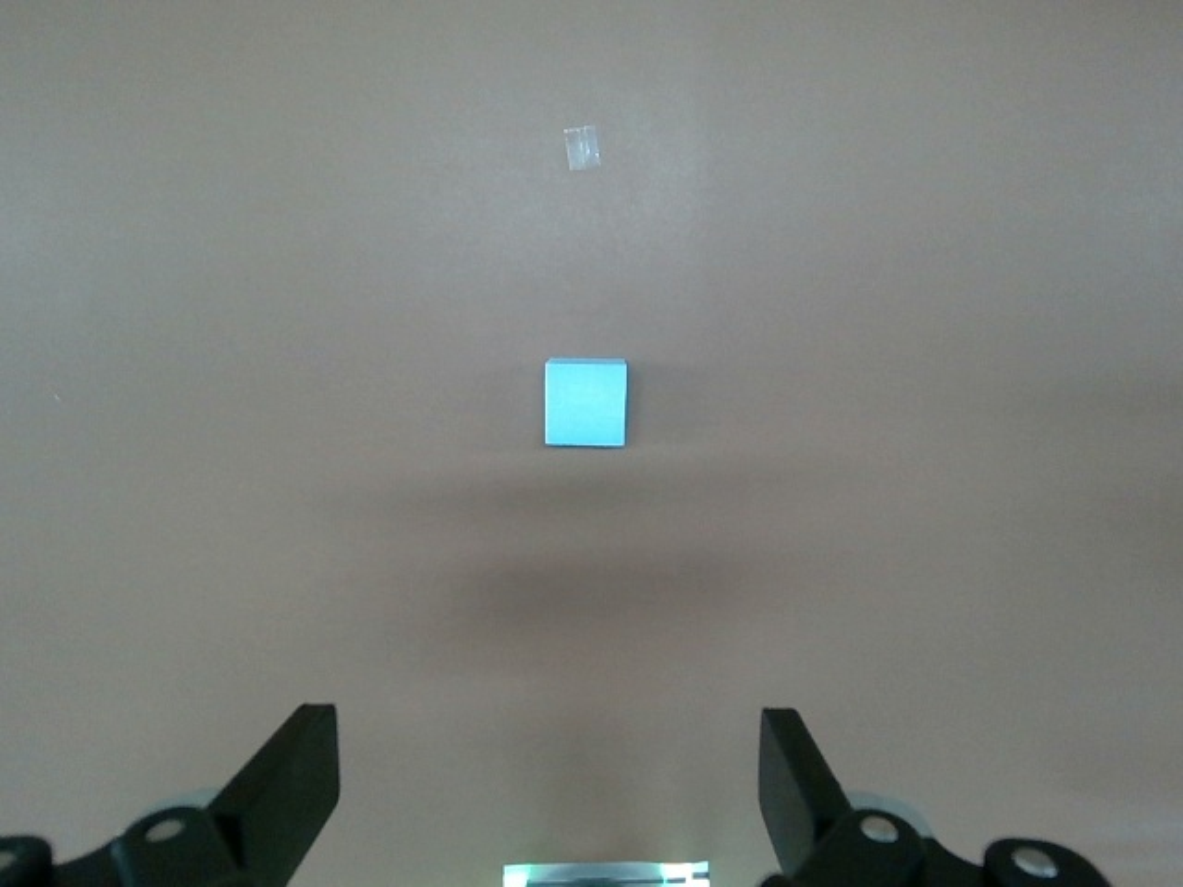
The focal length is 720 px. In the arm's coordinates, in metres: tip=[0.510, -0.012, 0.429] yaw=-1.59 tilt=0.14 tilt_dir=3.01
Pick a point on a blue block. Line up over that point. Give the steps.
Blue block: pixel (586, 400)
Spot straight below the gripper: (590, 420)
Offset right in the image ~ -0.002 m
Offset up in the image ~ 0.016 m
Image right, in the arm's axes = (cos(yaw), sin(yaw)) = (cos(-1.59), sin(-1.59)) = (-0.019, -1.000)
Image up, in the arm's axes = (-sin(yaw), cos(yaw)) = (1.000, -0.019)
Move = offset right * image right + offset up * image up = -0.002 * (-0.019, -1.000) + 0.016 * (1.000, -0.019) = (0.016, 0.002) m
Target = tip + move = (0.510, -0.012) + (0.016, 0.002) = (0.526, -0.010) m
Distance to move = sqrt(0.016**2 + 0.002**2) = 0.016 m
Lined up before moving (within 0.02 m)? 0.016 < 0.02, so yes
